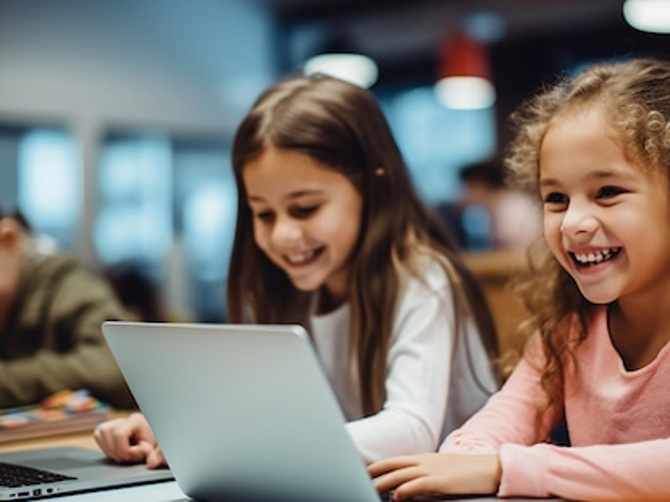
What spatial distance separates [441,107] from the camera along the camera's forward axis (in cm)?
666

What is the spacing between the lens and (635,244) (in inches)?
46.6

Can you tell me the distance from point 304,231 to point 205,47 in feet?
17.8

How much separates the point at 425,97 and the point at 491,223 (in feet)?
4.53

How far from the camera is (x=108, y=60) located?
6394 mm

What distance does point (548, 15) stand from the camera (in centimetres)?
602

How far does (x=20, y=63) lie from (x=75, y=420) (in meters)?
4.63

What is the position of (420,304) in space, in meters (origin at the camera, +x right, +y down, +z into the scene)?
(0.12, 0.07, 1.57)

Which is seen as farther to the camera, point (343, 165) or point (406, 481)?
point (343, 165)

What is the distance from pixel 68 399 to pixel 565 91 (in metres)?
1.01

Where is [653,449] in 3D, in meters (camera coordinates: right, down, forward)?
(0.29, 0.18, 1.03)

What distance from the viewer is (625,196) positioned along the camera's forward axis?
118 centimetres

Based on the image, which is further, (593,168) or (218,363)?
(593,168)

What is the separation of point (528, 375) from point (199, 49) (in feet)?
18.8

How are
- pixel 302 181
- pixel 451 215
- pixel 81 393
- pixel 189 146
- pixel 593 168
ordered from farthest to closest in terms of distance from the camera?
1. pixel 189 146
2. pixel 451 215
3. pixel 81 393
4. pixel 302 181
5. pixel 593 168

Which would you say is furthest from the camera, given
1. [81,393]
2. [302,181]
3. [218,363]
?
[81,393]

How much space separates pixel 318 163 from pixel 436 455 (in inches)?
25.3

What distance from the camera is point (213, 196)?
6.81 meters

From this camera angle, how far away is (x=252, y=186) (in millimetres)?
1635

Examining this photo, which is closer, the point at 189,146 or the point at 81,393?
the point at 81,393

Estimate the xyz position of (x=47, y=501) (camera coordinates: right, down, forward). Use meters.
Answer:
(-0.29, 0.25, 1.16)

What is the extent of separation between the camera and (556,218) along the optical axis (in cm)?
123

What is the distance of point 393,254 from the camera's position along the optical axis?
5.37 ft
